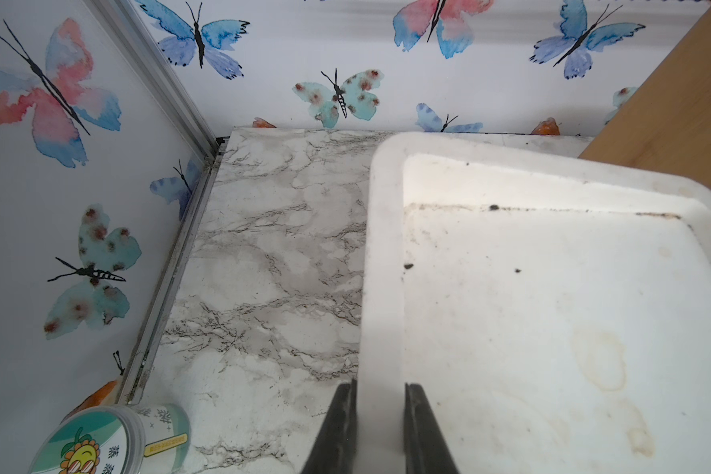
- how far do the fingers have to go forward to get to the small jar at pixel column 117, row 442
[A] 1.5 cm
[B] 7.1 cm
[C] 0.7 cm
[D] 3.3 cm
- [B] 7.1 cm
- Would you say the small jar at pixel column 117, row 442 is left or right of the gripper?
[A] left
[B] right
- [A] left
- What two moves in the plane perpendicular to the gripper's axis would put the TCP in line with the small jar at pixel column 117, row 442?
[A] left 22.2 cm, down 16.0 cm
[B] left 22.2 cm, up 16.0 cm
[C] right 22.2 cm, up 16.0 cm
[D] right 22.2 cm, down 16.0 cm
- [A] left 22.2 cm, down 16.0 cm
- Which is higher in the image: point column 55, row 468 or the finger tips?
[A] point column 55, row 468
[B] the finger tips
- [B] the finger tips
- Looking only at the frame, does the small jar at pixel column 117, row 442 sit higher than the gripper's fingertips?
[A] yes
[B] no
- [B] no
